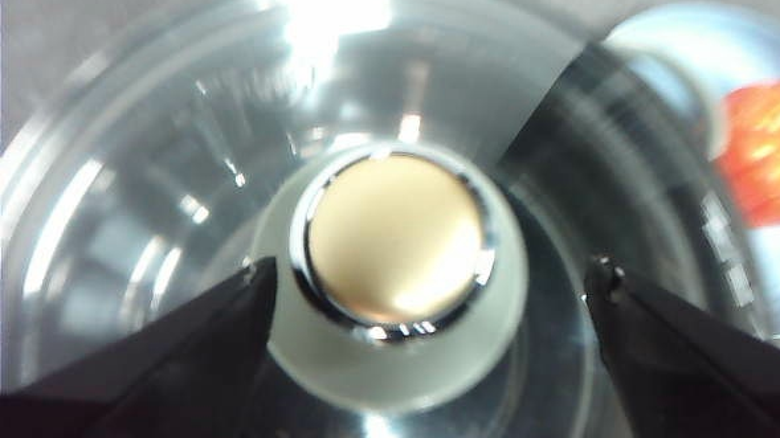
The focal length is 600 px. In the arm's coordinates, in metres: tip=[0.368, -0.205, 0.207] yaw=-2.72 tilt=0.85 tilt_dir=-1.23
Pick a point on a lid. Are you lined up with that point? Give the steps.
Lid: at (305, 85)
Where the gripper would land if it went straight down: (433, 274)
Gap right in the picture ~ -0.043 m
Gap up in the picture ~ 0.094 m
Picture right, in the arm's axes = (cos(yaw), sin(yaw)) = (cos(-2.72), sin(-2.72)) = (-0.912, -0.409)
Picture up, in the arm's axes = (-sin(yaw), cos(yaw)) = (0.409, -0.912)
Move = gap right * picture right + gap up * picture up = -0.043 * (-0.912, -0.409) + 0.094 * (0.409, -0.912) = (0.078, -0.068) m
Goal = tip + move = (0.368, -0.205) + (0.078, -0.068) = (0.446, -0.273) m
Length of the move = sqrt(0.078**2 + (-0.068)**2) = 0.103 m
Lined up (within 0.02 m)? 0.103 >= 0.02, so no
